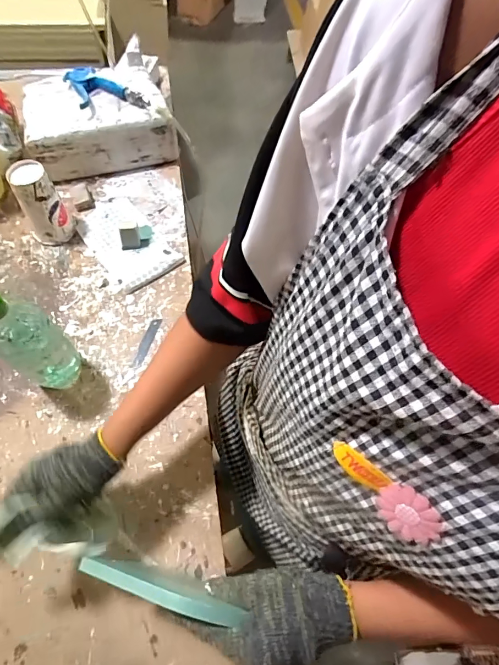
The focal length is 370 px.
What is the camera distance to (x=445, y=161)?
7.40 inches

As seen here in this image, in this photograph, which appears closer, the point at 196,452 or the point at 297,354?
the point at 297,354

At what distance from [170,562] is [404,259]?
18.12 inches

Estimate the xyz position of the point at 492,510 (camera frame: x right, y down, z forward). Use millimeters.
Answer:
(129, 97, 206)

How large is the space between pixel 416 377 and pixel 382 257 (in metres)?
0.062

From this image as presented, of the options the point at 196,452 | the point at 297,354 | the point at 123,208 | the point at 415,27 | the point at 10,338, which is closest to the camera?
the point at 415,27

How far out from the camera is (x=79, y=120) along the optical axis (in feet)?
2.499

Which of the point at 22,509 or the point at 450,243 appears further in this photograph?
the point at 22,509

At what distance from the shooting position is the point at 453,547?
22.4 centimetres

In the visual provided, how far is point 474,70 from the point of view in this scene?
6.93 inches

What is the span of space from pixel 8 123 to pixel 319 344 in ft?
2.935

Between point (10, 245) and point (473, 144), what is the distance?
79.3 cm

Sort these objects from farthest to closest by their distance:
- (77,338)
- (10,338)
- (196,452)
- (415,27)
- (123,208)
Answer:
1. (123,208)
2. (77,338)
3. (196,452)
4. (10,338)
5. (415,27)

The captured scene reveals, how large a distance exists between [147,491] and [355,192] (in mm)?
462

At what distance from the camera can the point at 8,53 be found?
4.545 feet

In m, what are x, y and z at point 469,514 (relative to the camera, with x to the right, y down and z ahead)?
(0.122, 0.103, 0.213)

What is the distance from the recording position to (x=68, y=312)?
2.107 ft

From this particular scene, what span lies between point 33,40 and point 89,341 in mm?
1427

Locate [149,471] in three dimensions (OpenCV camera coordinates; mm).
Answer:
(-147, 206, 513)

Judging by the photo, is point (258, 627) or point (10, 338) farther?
point (10, 338)

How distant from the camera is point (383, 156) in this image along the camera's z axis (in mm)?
205

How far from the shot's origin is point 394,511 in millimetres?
239

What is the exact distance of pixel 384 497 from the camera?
0.799 feet
